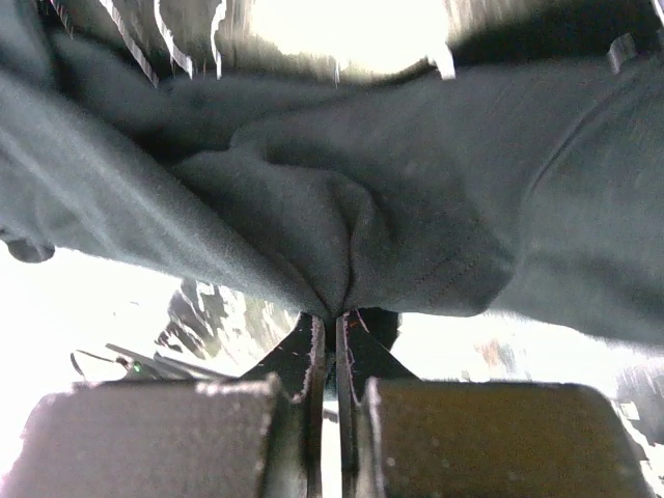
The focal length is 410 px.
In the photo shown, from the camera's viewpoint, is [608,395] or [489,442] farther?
[608,395]

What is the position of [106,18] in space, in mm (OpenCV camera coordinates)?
(-106, -108, 184)

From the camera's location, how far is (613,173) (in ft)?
0.40

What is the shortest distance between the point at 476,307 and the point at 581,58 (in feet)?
0.30

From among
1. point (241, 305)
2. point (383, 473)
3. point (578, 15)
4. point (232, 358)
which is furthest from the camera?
point (232, 358)

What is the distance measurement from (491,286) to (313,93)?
0.10 meters

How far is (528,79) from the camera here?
0.12m

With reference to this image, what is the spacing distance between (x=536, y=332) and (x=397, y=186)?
0.357ft

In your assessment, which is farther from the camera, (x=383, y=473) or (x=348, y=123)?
(x=348, y=123)

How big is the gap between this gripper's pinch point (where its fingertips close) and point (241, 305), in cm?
19.5

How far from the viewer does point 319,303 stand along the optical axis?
0.438 ft

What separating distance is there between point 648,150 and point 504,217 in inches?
1.82

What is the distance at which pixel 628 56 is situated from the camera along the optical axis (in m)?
0.11

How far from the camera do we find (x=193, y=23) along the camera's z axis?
0.545 ft

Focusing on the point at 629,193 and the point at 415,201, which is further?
the point at 415,201

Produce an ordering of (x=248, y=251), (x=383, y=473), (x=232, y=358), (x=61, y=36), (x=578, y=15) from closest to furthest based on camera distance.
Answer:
1. (x=383, y=473)
2. (x=578, y=15)
3. (x=248, y=251)
4. (x=61, y=36)
5. (x=232, y=358)

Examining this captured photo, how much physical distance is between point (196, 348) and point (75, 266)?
0.543ft

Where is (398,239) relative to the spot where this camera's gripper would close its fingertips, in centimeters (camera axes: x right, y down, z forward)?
(2.6, -2.5, 0.5)

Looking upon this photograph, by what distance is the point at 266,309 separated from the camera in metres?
0.31

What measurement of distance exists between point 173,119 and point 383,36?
0.357 ft

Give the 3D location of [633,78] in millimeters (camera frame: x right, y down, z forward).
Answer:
(82, -48, 111)

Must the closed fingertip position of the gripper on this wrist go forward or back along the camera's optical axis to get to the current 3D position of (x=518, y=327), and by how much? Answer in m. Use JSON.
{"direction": "forward", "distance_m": 0.055}

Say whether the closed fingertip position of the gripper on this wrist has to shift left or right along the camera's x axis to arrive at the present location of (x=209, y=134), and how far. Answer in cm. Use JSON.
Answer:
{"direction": "left", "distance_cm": 5.8}

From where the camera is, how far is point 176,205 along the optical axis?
0.509 feet

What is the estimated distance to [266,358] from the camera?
0.09m

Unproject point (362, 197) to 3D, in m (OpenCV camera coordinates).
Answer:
(0.010, -0.021, 0.153)

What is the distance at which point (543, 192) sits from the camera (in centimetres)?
13.8
